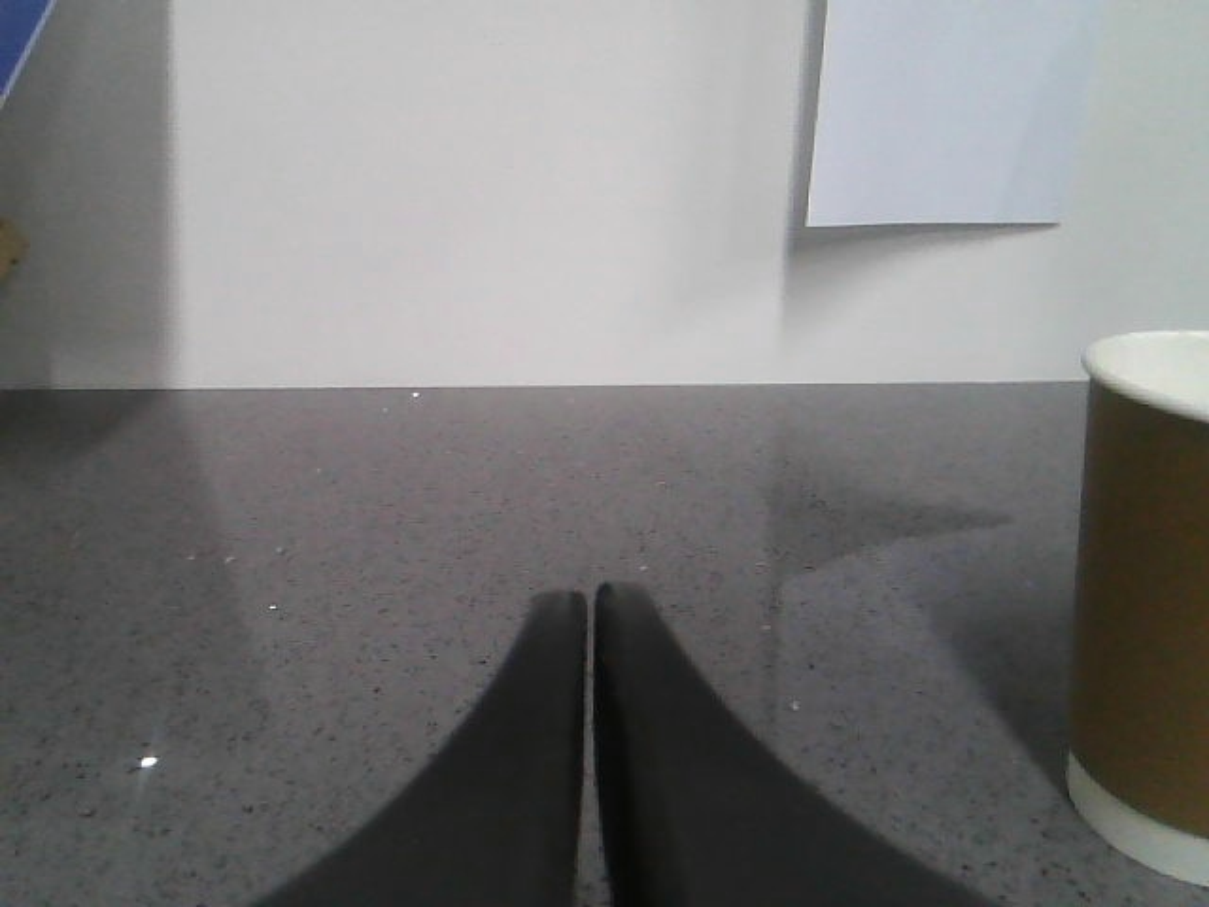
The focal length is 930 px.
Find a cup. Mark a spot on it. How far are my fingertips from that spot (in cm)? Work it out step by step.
Where the fingertips would meet: pixel (588, 645), depth: about 12.0 cm
Cup: pixel (1140, 684), depth: about 24.1 cm
Ahead = object depth - fingertip depth = 24.1 - 12.0 = 12.1 cm
Right of the fingertips: about 14.2 cm
Down from the fingertips: about 4.0 cm
Total distance = sqrt(ahead^2 + right^2 + down^2) = sqrt(12.1^2 + 14.2^2 + 4.0^2) = 19.1 cm
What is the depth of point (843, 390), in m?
0.653
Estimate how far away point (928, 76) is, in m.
0.576
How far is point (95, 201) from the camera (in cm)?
62.5
